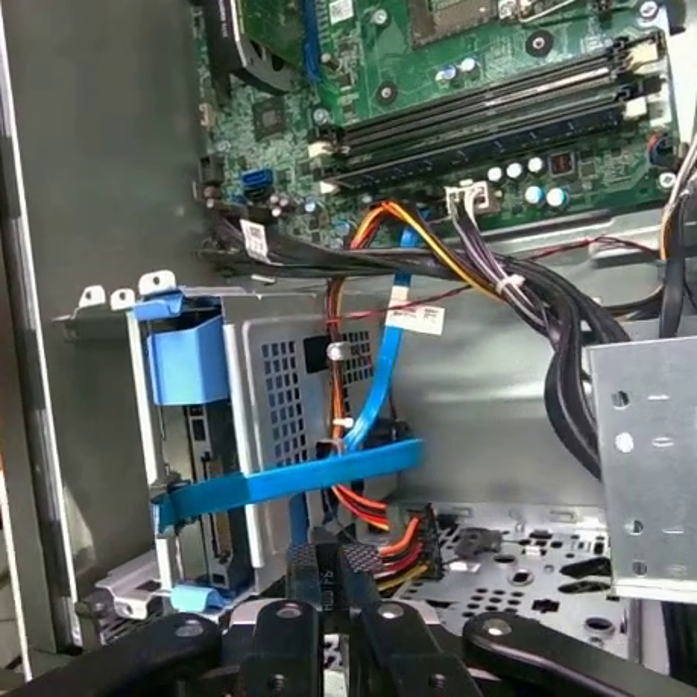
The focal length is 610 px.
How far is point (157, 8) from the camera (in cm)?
34.8
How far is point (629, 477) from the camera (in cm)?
14.0
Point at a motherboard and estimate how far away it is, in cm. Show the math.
Pixel: (360, 85)
Edges: (201, 107), (671, 107)
Size in the image = 671 - 201 = 470 px
Physical size ≈ 24.9 cm
Depth = focal length × physical size / size in the image = 610 × 24.9 / 470 = 32.3 cm
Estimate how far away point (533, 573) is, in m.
0.253
